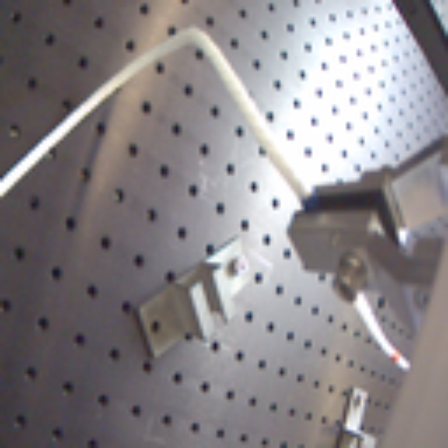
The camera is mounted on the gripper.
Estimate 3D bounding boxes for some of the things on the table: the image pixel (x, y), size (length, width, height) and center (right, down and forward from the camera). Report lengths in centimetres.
metal bracket: [187, 306]; [8.8, 3.2, 2.9]; [-1.3, 3.9, 25.1] cm

